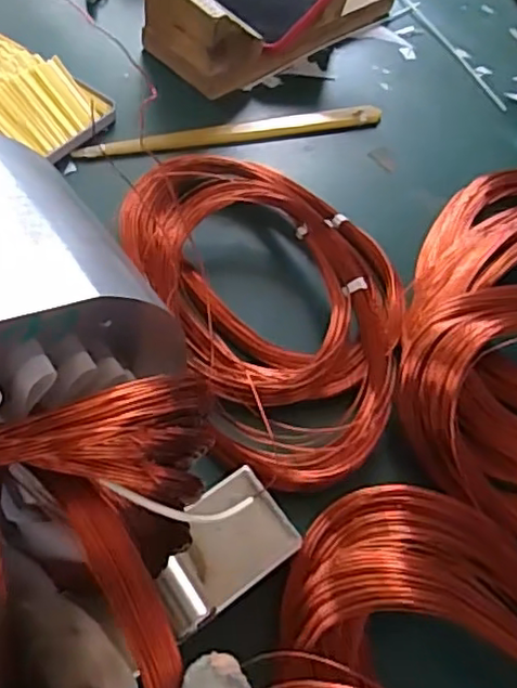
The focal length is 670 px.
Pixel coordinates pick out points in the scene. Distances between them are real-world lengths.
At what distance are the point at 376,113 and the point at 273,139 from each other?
0.261 feet

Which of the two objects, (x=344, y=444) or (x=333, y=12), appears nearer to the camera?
(x=344, y=444)

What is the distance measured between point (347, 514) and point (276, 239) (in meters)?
0.163

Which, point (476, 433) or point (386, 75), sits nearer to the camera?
point (476, 433)

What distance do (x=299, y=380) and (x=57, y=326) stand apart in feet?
0.634

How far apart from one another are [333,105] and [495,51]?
0.150 metres

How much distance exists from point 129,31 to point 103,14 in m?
0.027

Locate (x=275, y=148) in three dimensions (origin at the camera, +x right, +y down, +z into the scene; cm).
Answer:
(1.0, -13.4, 44.6)

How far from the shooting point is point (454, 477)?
1.128 ft

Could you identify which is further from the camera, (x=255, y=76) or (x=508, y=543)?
(x=255, y=76)

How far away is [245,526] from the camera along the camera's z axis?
0.950ft

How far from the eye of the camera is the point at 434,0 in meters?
0.566

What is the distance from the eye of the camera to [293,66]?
488 mm

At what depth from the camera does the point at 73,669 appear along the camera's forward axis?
206mm

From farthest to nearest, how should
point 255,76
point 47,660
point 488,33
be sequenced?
point 488,33, point 255,76, point 47,660

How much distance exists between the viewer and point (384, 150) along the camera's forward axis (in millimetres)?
455

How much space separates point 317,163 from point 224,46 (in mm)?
101

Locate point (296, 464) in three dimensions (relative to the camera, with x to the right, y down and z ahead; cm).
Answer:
(1.4, 5.0, 32.5)

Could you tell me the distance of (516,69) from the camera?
51.3 cm

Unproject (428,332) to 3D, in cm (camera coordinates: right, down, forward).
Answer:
(8.4, -1.0, 36.5)

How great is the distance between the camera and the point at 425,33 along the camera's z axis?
53.7 cm

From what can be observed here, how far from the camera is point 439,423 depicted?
1.145ft

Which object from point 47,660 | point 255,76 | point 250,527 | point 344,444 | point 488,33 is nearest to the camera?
point 47,660
